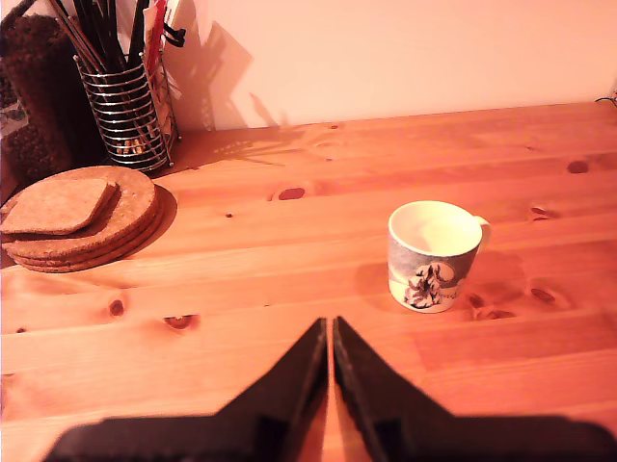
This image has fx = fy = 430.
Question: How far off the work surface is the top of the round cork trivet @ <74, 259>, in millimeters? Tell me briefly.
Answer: It reaches 23 millimeters.

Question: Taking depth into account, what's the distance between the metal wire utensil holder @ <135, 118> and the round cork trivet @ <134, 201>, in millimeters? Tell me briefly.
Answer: That's roughly 126 millimeters.

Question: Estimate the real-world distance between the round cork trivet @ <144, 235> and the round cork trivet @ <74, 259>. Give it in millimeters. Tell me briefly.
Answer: Looks like 73 millimeters.

